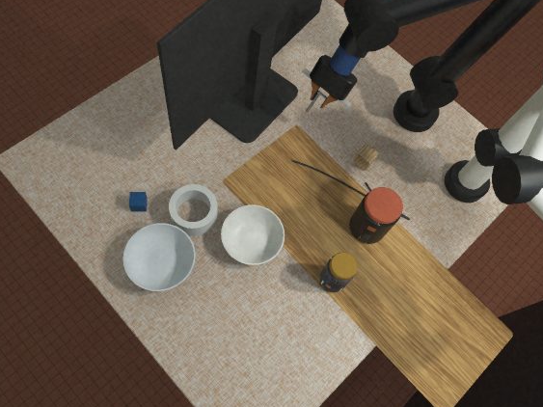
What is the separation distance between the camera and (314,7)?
123.9cm

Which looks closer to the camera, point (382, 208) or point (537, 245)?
point (382, 208)

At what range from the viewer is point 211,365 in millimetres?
1014

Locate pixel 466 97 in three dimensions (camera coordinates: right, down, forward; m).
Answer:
(0.980, -0.531, 2.527)

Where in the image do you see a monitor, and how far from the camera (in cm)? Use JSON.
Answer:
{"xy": [236, 53], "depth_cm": 103.4}

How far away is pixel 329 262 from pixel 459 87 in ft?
6.165

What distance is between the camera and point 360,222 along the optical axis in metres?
1.087

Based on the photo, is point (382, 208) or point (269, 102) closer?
point (382, 208)

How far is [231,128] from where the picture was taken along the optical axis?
48.43 inches

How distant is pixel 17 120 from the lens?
222.6 centimetres

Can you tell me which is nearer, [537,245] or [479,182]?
[479,182]

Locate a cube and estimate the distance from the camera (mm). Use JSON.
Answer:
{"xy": [138, 201], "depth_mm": 1104}

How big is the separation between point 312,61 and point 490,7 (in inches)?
18.89

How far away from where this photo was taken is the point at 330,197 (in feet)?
3.912

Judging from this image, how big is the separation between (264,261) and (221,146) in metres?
0.323

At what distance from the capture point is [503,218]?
7.452 feet

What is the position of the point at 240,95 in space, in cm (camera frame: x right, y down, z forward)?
(-7.9, -27.3, 127.1)

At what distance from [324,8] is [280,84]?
1.024ft

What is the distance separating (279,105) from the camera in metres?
1.271
